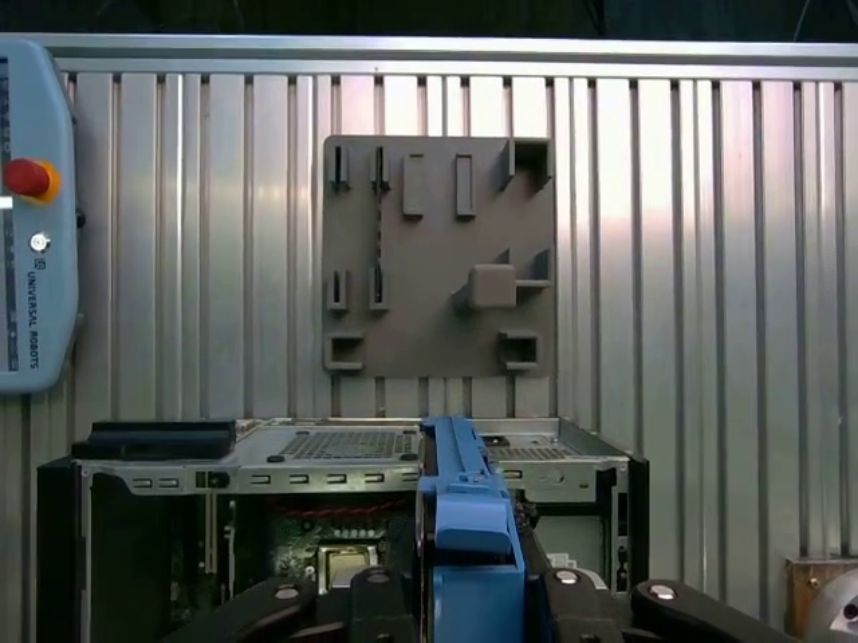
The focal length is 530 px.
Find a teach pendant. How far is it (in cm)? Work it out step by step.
Position in the image: (27, 216)
Endpoints: (39, 44), (39, 391)
Size in the image = 391 - 44 = 347 px
True size ≈ 28.7 cm
Distance = focal length × true size / size in the image = 530 × 28.7 / 347 = 43.8 cm
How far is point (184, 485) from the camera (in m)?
0.30
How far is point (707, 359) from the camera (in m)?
0.49
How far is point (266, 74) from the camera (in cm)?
48.1
